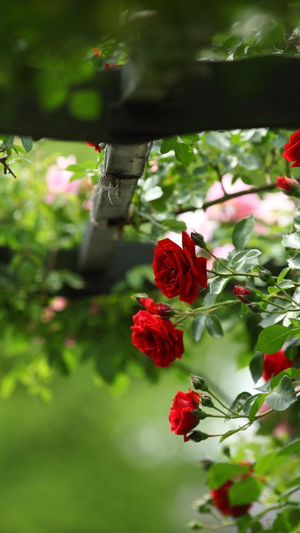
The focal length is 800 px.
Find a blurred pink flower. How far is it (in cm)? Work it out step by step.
Pixel: (232, 204)
Endpoints: (206, 200), (260, 201)
Size in pixels = sqrt((260 - 206)**2 + (201 - 200)**2) = 54 px
Actual size ~ 9.4 cm
Depth = focal length * actual size / size in pixels = 800 * 9.4 / 54 = 139.3 cm
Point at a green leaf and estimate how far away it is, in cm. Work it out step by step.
Pixel: (224, 473)
Endpoints: (206, 482), (248, 465)
Size in pixels = sqrt((248 - 206)**2 + (482 - 465)**2) = 45 px
Actual size ~ 5.0 cm
Depth = focal length * actual size / size in pixels = 800 * 5.0 / 45 = 88.9 cm
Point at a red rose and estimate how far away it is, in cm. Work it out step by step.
Pixel: (179, 269)
Endpoints: (168, 239), (191, 303)
Size in pixels = sqrt((191 - 168)**2 + (303 - 239)**2) = 68 px
Actual size ~ 6.3 cm
Depth = focal length * actual size / size in pixels = 800 * 6.3 / 68 = 74.1 cm
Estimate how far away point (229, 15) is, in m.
0.519
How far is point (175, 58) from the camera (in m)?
0.540
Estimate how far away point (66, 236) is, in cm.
126.9
